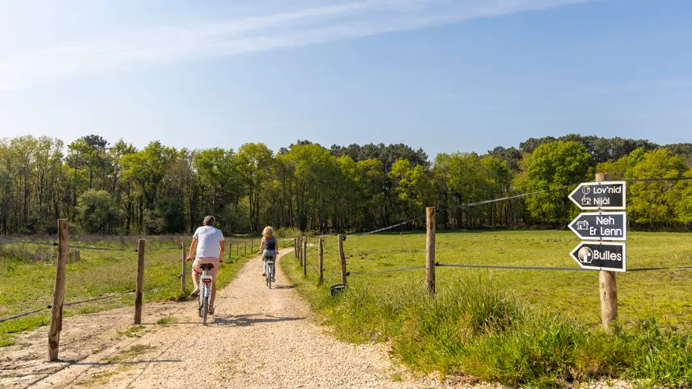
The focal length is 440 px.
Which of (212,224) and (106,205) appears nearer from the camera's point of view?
(212,224)

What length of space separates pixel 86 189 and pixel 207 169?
54.9 ft

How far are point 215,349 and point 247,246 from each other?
1329 inches

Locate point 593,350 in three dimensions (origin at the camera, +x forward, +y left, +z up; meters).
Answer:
(4.16, -2.32, -1.47)

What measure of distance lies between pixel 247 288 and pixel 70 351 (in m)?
7.47

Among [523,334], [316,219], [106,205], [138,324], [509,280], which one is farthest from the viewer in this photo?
[316,219]

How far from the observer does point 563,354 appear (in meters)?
4.24

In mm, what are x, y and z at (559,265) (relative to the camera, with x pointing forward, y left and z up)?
(21078, -10200, -3380)

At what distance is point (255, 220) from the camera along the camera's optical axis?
73500mm

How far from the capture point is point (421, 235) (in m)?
58.8

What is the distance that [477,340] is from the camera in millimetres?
4965

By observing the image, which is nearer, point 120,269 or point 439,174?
point 120,269

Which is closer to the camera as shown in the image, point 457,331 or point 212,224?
point 457,331

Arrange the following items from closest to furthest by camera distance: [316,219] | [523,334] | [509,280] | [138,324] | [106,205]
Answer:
[523,334] < [138,324] < [509,280] < [106,205] < [316,219]

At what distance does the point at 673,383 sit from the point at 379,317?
13.2 ft

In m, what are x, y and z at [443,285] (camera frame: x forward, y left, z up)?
(7.10, -1.56, -1.46)

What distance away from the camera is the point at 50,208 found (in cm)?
6134

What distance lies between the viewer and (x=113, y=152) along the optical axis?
65.6 metres

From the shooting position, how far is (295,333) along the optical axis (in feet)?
24.5

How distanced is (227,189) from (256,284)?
54293 millimetres

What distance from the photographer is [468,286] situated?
6.00m

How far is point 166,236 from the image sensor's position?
4581 centimetres

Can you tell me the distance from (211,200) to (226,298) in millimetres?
61078
